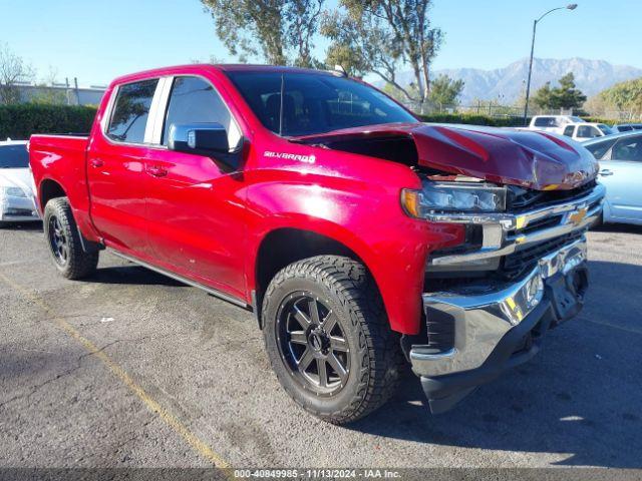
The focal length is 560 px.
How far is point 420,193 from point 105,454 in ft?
6.47

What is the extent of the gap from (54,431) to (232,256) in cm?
134

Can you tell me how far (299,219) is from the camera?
288cm

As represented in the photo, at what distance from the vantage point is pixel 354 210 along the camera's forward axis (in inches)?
104

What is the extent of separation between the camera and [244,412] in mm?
3115

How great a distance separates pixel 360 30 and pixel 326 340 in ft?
135

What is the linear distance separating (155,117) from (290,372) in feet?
7.21

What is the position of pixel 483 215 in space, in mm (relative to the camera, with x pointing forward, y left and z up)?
(2473, -716, 109)

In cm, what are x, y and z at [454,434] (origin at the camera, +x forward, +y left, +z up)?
(290, -69, -101)

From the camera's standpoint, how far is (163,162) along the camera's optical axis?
384 centimetres

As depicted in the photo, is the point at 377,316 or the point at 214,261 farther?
the point at 214,261

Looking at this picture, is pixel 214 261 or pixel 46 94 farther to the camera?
pixel 46 94

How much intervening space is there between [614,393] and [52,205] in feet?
16.8

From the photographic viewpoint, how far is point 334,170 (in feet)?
8.95

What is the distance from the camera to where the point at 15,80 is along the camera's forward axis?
1102 inches

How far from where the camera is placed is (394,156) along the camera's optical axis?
9.61 feet

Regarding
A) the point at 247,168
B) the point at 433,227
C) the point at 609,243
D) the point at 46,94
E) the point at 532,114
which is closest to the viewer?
the point at 433,227

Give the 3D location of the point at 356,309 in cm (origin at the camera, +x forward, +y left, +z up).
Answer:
(267, -17, -33)

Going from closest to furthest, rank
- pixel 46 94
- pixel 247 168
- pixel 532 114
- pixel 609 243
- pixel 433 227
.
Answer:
1. pixel 433 227
2. pixel 247 168
3. pixel 609 243
4. pixel 46 94
5. pixel 532 114

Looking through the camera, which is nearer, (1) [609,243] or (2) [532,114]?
(1) [609,243]

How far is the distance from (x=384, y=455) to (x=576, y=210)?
1.65 metres

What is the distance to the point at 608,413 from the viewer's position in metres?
3.07

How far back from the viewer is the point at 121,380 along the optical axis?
11.5 ft
